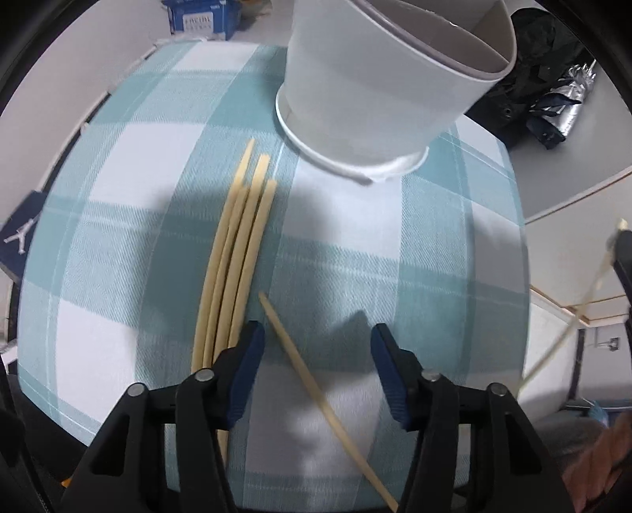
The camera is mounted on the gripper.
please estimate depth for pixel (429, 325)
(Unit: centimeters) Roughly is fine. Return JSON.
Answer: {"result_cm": 14}
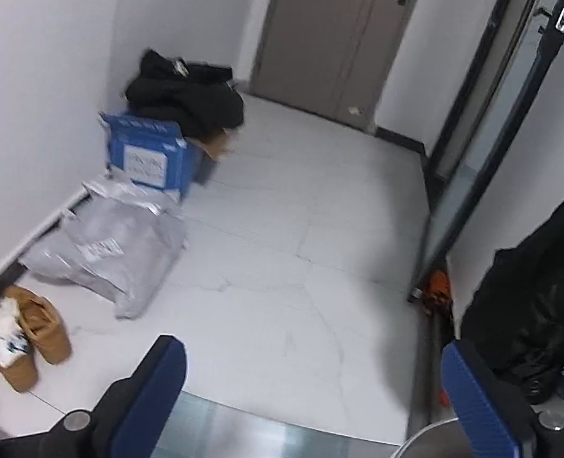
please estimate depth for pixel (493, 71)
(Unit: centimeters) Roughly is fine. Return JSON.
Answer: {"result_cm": 151}
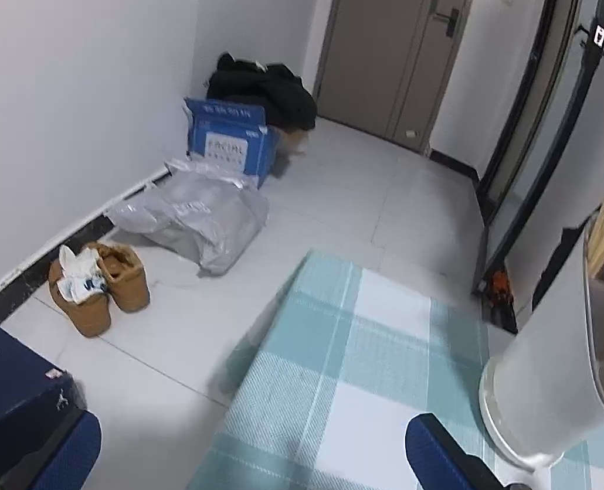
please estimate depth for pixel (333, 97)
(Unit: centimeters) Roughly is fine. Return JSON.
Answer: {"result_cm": 243}
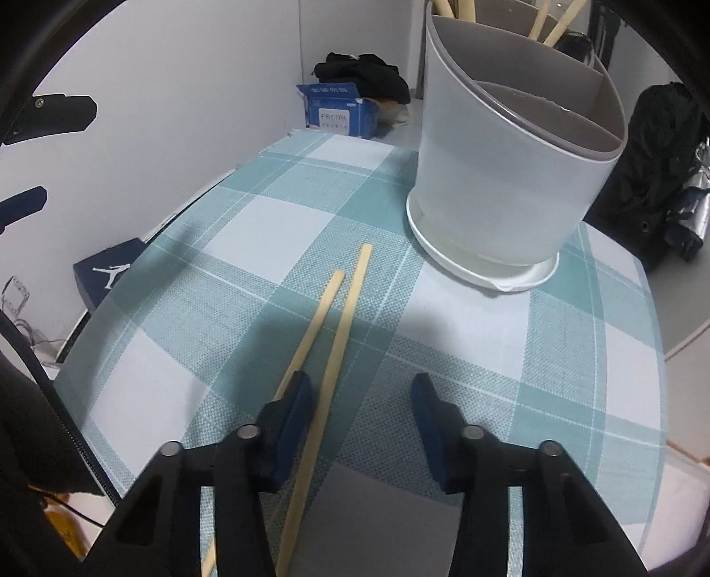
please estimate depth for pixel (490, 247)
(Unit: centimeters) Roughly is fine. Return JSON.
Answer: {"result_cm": 13}
